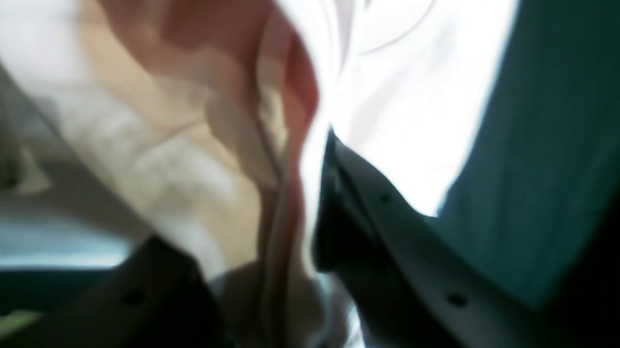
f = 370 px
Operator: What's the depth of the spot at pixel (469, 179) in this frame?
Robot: 12.9 in.
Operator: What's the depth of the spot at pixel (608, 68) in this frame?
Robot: 15.2 in.
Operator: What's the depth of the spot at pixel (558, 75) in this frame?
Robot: 13.6 in.
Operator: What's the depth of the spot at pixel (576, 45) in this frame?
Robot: 13.7 in.
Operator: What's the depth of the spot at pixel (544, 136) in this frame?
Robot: 14.4 in.
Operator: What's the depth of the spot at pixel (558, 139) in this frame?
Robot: 15.0 in.
